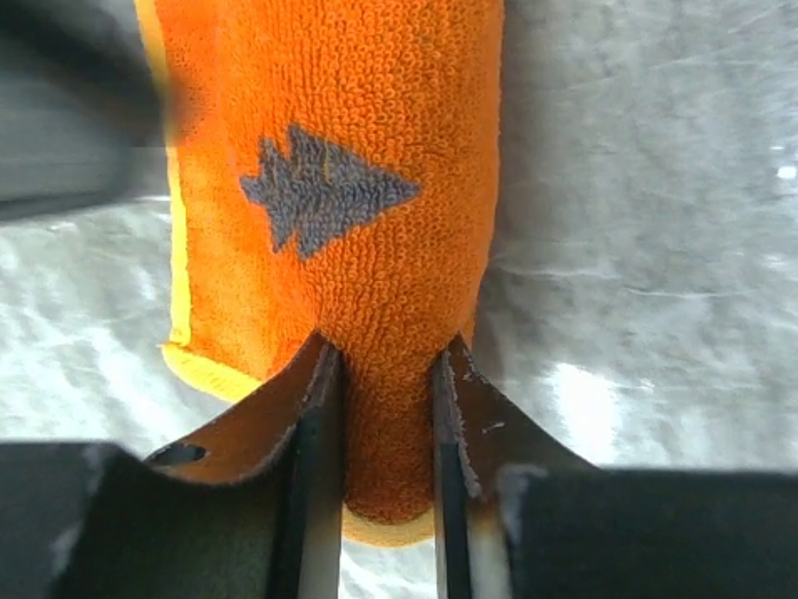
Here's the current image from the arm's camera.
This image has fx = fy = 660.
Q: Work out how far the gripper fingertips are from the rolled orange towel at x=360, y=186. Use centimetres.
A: 4.4 cm
